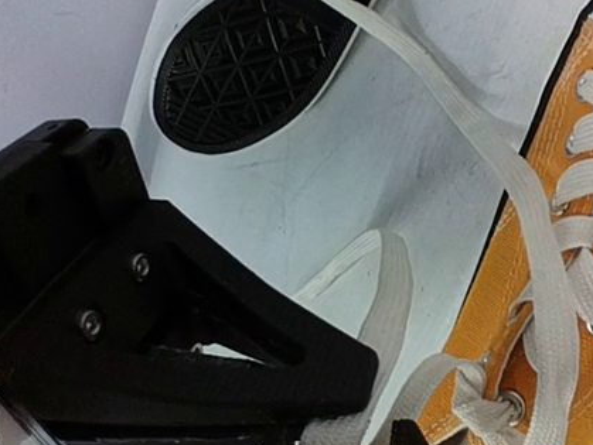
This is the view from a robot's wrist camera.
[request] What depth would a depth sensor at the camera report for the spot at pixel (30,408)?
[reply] ~9.7 cm
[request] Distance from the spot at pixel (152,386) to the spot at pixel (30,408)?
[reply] ~3.5 cm
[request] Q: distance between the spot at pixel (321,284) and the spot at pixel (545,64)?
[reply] ~16.3 cm
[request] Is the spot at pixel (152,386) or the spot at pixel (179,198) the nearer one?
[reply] the spot at pixel (152,386)
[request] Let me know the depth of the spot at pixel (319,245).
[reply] ~27.2 cm
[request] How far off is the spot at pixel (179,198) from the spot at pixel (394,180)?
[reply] ~26.2 cm
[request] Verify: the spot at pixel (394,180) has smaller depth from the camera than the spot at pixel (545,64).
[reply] no
